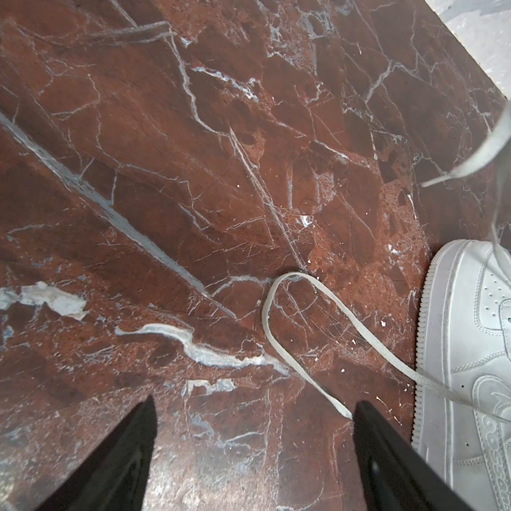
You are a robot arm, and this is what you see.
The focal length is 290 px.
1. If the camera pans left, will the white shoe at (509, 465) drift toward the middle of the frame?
No
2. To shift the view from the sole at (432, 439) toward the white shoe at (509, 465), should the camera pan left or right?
Right
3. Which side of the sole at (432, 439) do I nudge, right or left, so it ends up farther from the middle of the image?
Left
